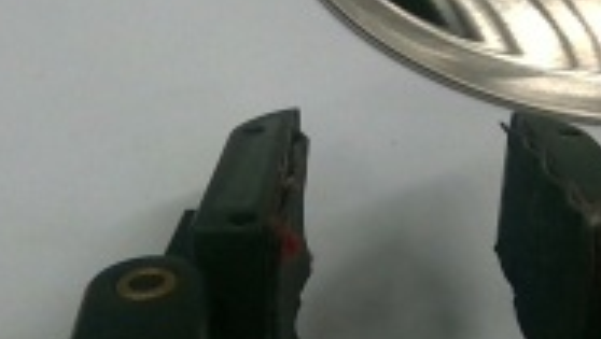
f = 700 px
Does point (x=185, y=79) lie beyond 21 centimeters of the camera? no
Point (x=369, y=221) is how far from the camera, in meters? Roughly 0.124 meters from the viewpoint.
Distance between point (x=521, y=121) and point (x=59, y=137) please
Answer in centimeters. Approximately 8.7 centimeters.
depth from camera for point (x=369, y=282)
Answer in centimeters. That's 11.8 centimeters.
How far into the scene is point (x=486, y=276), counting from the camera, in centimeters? Maybe 11.8 centimeters.
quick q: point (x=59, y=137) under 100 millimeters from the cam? no
